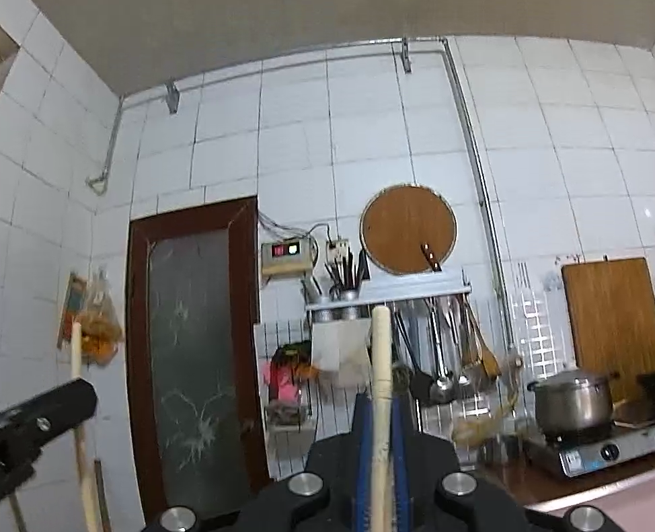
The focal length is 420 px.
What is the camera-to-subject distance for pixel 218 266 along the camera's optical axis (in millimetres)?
1706

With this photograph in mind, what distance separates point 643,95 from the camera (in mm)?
1622

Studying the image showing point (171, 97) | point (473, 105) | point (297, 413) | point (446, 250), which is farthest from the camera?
point (171, 97)

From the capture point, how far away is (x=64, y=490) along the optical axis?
1.292 meters

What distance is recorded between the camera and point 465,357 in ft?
4.487

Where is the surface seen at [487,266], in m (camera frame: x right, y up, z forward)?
(0.610, 0.003, 1.509)

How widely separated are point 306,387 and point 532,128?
1.484 metres

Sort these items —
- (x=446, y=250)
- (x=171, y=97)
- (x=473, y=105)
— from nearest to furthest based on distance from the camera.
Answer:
(x=446, y=250) → (x=473, y=105) → (x=171, y=97)

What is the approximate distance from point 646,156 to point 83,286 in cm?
276.3

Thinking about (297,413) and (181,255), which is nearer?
(297,413)

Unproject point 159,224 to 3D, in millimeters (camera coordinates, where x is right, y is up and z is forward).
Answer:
(-783, 197, 1808)

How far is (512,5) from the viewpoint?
5.239 feet

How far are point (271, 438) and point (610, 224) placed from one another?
165.6 cm

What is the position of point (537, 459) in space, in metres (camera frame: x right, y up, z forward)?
(0.627, -0.583, 1.039)

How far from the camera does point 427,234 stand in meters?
1.567

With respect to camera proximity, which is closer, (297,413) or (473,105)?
(297,413)

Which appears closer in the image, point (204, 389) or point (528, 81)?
point (204, 389)

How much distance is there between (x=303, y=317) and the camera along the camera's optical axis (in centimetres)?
156.5

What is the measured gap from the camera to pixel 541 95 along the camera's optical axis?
1.691 metres

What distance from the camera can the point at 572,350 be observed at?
53.55 inches

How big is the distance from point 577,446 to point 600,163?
131.8 cm

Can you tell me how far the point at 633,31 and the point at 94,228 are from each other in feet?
10.174

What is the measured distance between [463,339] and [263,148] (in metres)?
1.178
